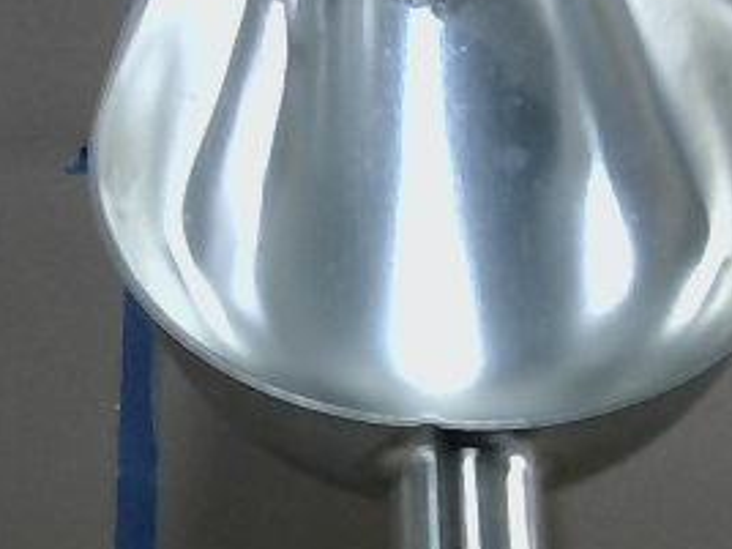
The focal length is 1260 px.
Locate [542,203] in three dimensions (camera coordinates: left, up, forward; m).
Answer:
(-0.023, 0.009, 0.166)

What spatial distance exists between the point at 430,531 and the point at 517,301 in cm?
3.3

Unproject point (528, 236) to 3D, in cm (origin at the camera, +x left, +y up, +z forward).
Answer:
(-2.1, 0.5, 16.2)

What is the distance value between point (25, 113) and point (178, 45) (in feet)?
0.521

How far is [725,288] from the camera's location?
15.5 centimetres

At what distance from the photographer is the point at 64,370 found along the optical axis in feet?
0.999

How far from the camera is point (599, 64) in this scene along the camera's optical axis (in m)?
0.180

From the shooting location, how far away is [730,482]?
0.969ft

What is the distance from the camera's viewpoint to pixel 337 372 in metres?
0.151

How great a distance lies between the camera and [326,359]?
0.498 ft

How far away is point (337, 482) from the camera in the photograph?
16.1cm

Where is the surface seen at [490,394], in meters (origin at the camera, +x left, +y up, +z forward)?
(-0.015, -0.014, 0.149)

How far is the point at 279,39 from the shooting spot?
0.181 meters

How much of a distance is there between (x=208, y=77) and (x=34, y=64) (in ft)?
0.542

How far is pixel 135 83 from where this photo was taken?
0.169 metres

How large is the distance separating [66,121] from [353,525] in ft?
0.407

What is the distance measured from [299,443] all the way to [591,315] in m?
0.039
